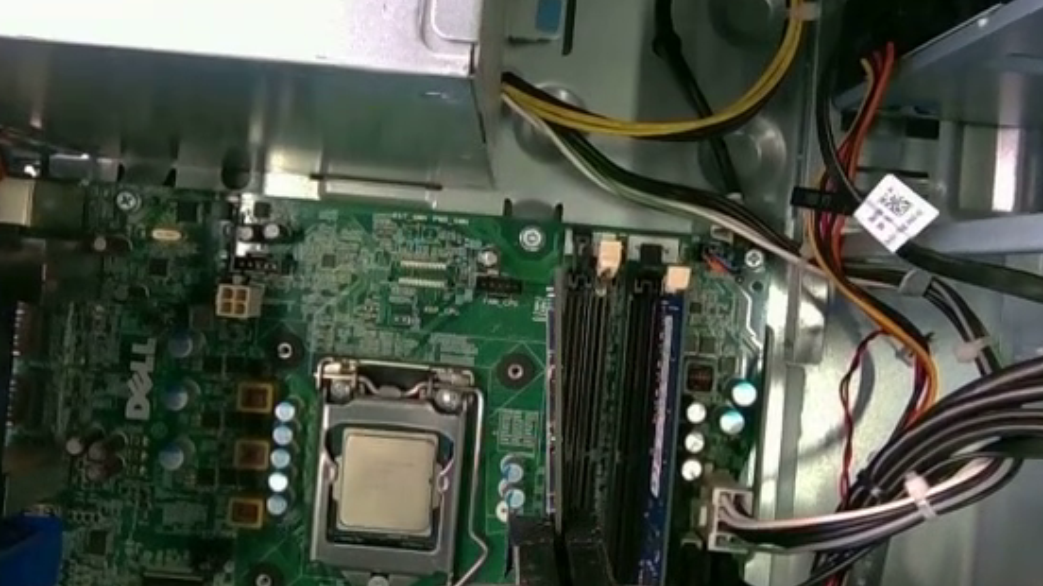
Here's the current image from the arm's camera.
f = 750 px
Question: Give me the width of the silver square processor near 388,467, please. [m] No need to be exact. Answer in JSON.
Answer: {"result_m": 0.03}

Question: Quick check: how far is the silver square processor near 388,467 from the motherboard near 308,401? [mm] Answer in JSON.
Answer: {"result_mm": 33}

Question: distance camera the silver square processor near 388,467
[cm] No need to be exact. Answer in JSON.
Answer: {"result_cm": 24}

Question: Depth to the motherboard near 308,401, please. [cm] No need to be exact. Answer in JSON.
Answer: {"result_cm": 24}

